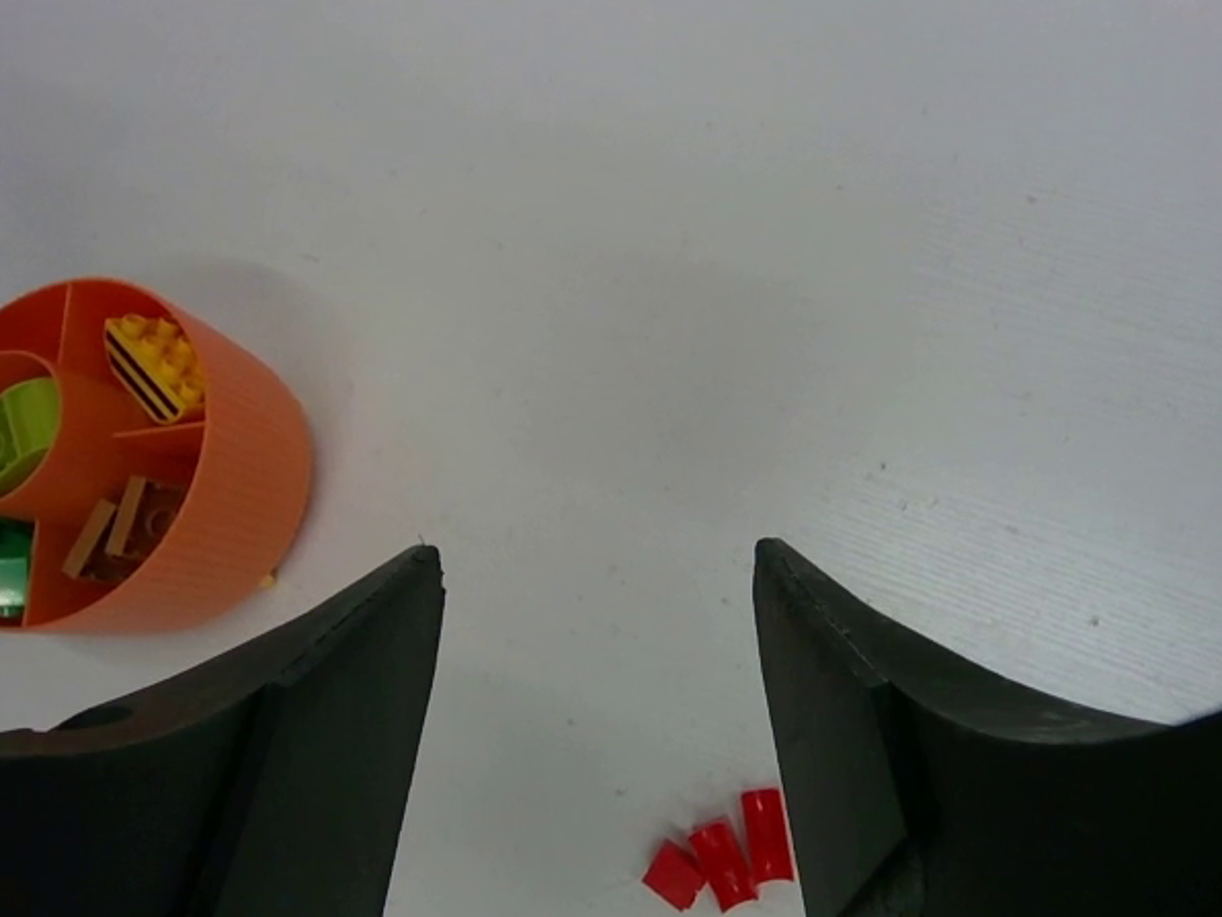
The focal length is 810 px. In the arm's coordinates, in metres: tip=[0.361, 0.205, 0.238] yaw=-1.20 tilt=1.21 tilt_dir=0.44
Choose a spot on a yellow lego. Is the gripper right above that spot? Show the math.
Yellow lego: pixel (154, 362)
Going straight down, the gripper lands at: (709, 657)
Gap right in the image: about -0.221 m
Gap up in the image: about 0.119 m
Image right, in the arm's axes = (cos(yaw), sin(yaw)) = (cos(-1.20), sin(-1.20)) = (0.362, -0.932)
Image up, in the arm's axes = (-sin(yaw), cos(yaw)) = (0.932, 0.362)
Move = gap right * image right + gap up * image up = -0.221 * (0.362, -0.932) + 0.119 * (0.932, 0.362) = (0.031, 0.249) m
Target = tip + move = (0.361, 0.205) + (0.031, 0.249) = (0.392, 0.454) m
Length of the move = sqrt(0.031^2 + 0.249^2) = 0.251 m
Lined up (within 0.02 m)? 0.251 >= 0.02, so no
